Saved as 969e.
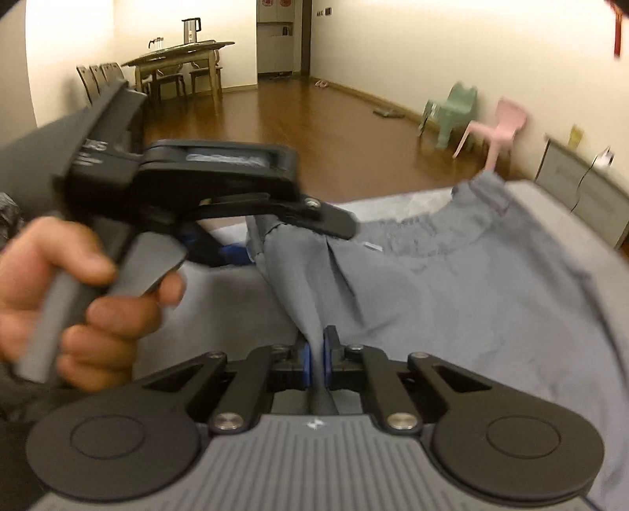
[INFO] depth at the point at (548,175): 3.9 feet
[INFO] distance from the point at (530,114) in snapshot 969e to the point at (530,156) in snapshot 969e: 1.0 feet
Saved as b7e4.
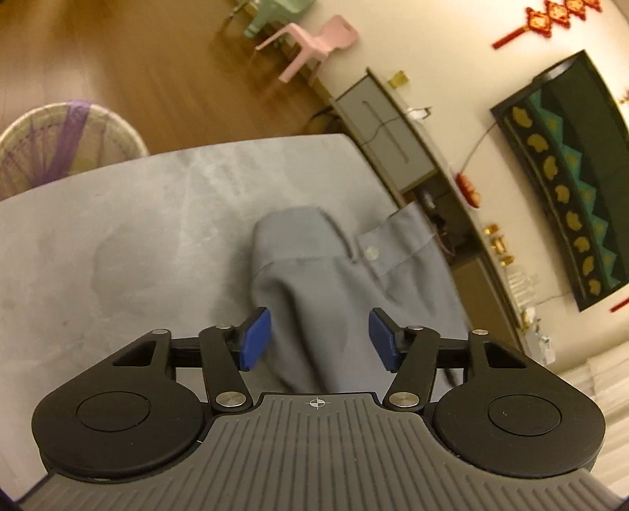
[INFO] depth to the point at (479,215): 5.5 feet
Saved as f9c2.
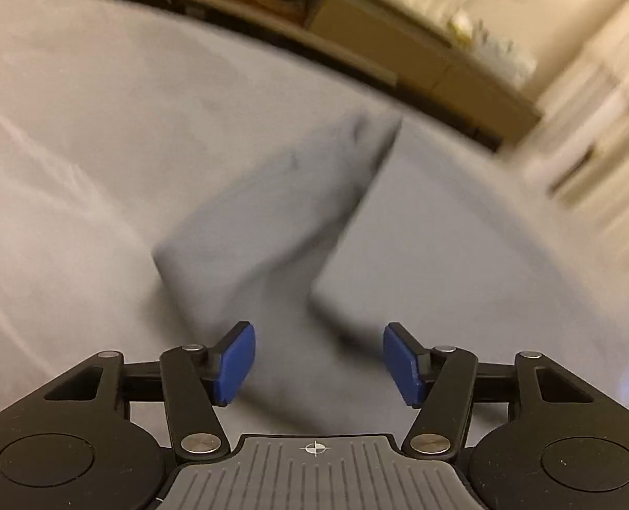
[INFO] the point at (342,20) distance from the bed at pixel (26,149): 4.5 feet
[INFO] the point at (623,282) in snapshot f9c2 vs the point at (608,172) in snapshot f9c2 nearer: the point at (623,282) in snapshot f9c2
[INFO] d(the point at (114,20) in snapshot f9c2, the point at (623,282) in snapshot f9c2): 3.1 feet
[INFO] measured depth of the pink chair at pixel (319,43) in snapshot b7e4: 5.4 feet
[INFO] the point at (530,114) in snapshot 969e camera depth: 4.7 feet
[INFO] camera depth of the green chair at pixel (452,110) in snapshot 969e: 6.0 feet
